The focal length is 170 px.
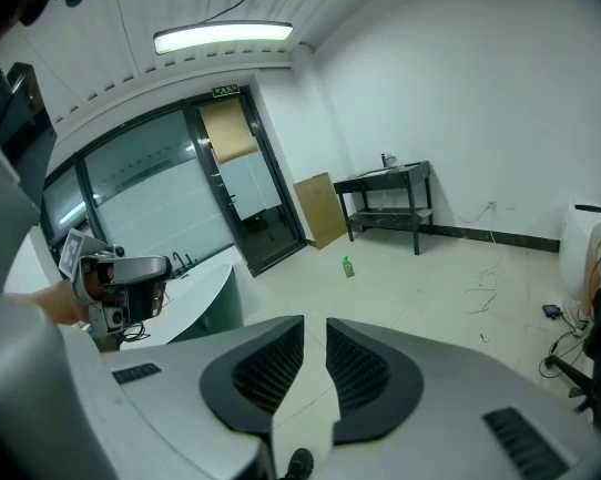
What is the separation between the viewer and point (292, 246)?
102.18 inches

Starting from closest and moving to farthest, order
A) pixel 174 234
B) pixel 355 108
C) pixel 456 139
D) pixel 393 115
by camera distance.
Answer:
pixel 456 139 < pixel 393 115 < pixel 355 108 < pixel 174 234

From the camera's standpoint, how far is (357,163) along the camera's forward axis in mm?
2041

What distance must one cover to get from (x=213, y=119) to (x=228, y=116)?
0.21 m

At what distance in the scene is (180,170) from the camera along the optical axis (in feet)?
5.77

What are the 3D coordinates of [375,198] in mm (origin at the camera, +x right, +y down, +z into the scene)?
(1001, -555, 2078)

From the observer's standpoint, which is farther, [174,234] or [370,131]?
[174,234]

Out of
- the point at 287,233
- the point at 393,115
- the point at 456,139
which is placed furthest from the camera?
the point at 287,233

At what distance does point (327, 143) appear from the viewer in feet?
6.70

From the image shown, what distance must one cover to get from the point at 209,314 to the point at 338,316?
0.91 meters

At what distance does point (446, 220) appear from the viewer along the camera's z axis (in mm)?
1375

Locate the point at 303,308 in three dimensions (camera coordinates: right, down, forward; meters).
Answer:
(0.019, 0.619, 1.446)

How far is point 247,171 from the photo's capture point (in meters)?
2.15

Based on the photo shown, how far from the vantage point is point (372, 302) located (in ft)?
3.93

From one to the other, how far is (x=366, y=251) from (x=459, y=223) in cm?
106.4

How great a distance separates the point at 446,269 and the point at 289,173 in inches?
80.30

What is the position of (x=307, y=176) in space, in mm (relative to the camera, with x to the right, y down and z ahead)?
(90, -858, 2181)

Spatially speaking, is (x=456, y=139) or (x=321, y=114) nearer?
(x=456, y=139)

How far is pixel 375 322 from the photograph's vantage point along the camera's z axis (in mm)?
1029

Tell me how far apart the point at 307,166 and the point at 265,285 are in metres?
1.65

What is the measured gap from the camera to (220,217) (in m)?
2.07

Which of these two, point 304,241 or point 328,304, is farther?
point 304,241

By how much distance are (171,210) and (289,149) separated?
166.1cm
